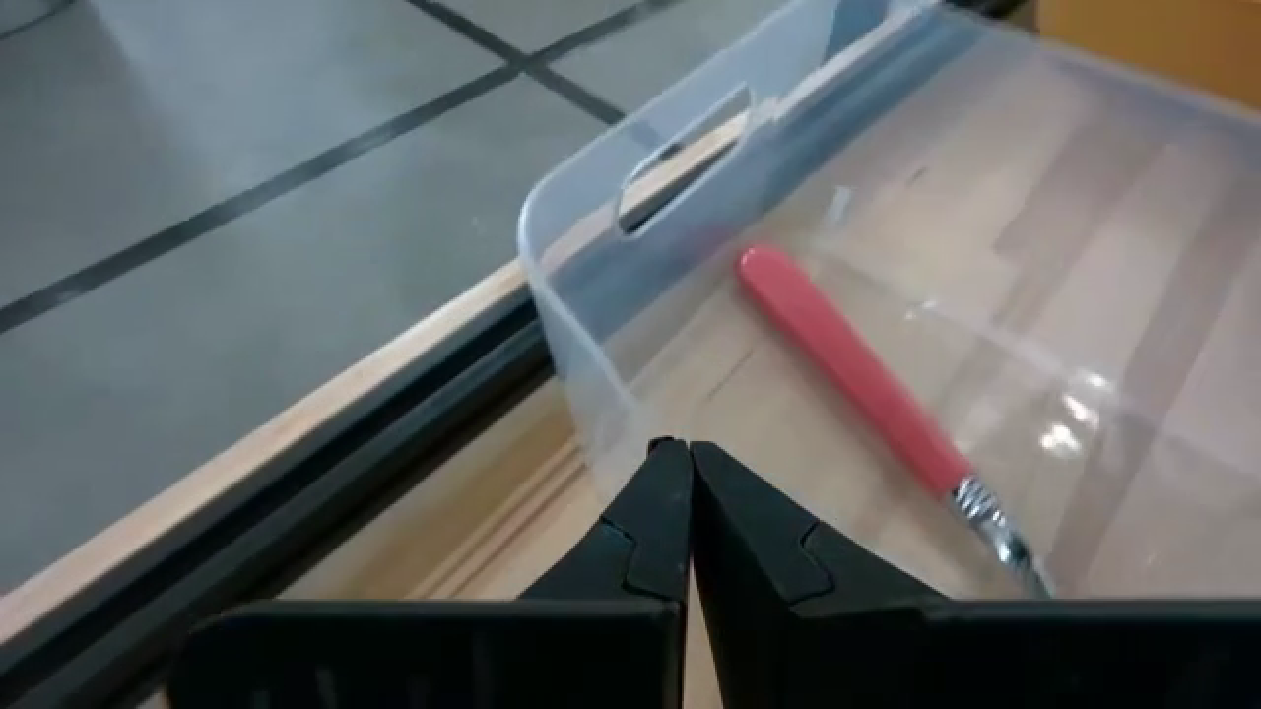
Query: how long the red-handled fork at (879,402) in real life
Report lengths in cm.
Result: 12.2 cm or so.
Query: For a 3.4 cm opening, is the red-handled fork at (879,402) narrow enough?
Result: Yes
